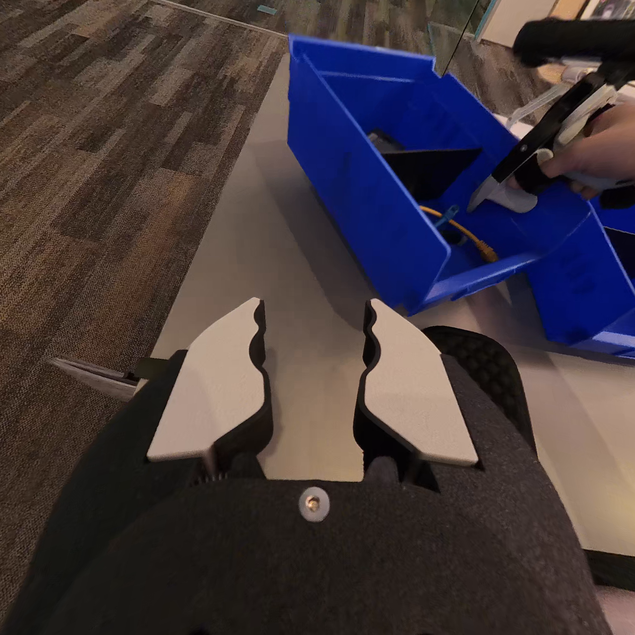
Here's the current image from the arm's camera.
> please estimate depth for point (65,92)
about 1430 millimeters
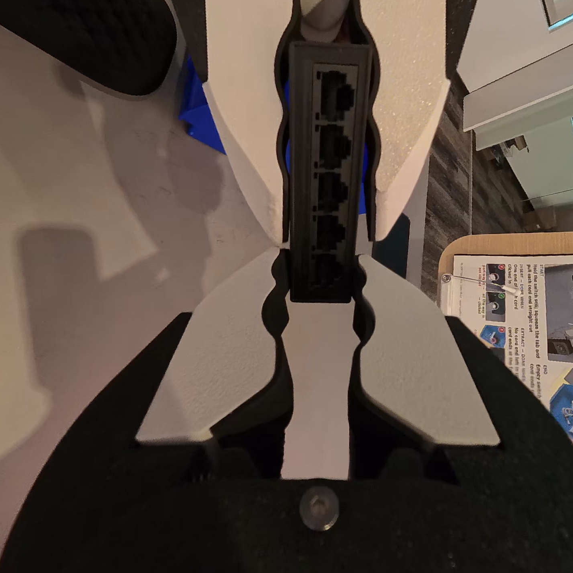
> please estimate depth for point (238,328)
about 89 millimeters
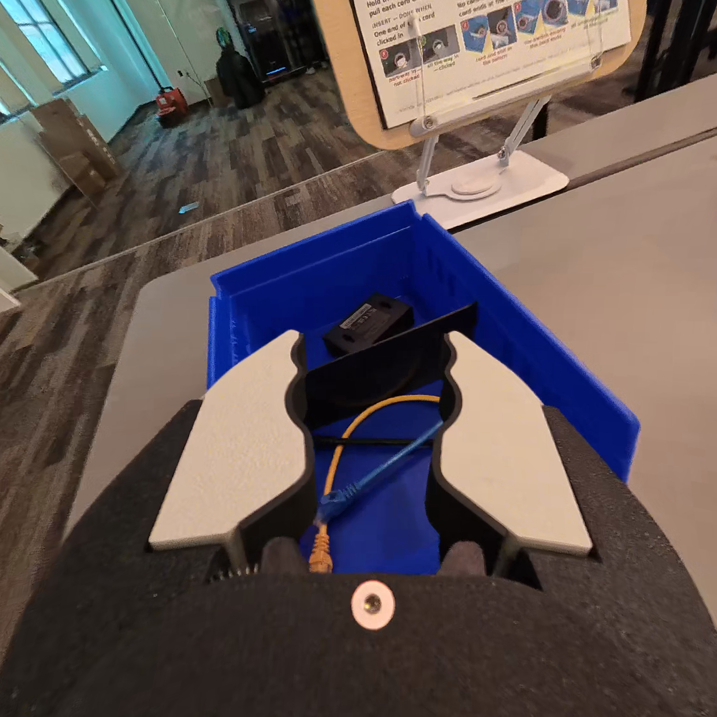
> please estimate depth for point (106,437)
about 394 millimeters
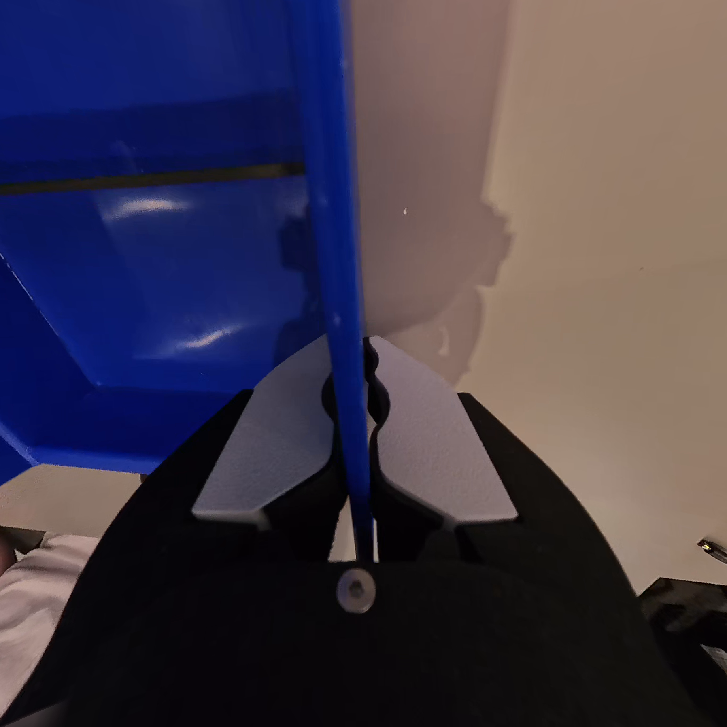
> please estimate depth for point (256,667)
about 41 millimeters
